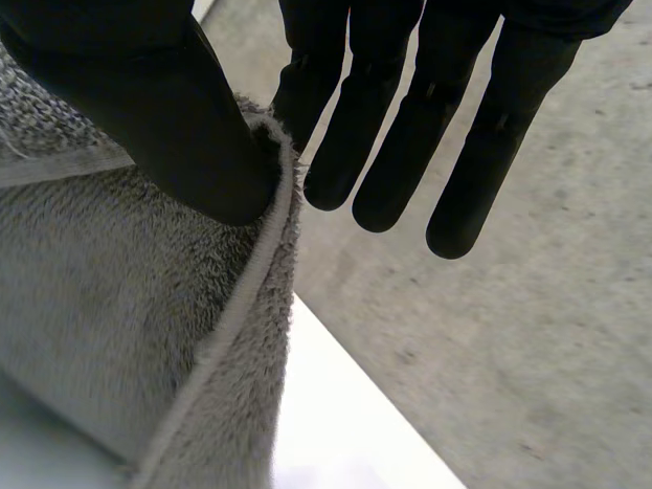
How far is point <567, 75> from where the picture was taken?
584 mm
Check which of point <231, 45> and point <441, 289> is farther from the camera.
point <231, 45>
Please give distance of point <451, 360> from point <386, 432>.
146 mm
